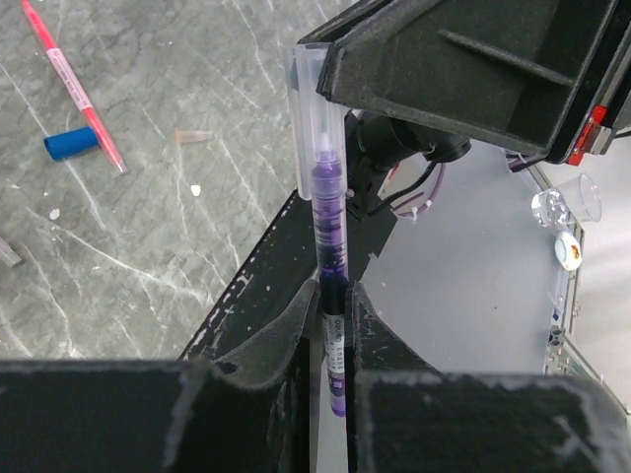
i need the depth for the spot at x=614, y=168
Answer in inches.
Answer:
33.9 in
Distance between the spot at x=614, y=168 and the spot at x=478, y=255 please
Answer in inches.
Answer:
20.0 in
Judging by depth only, is the spot at x=615, y=321 nearer to the viewer than the spot at x=326, y=63?
Answer:
no
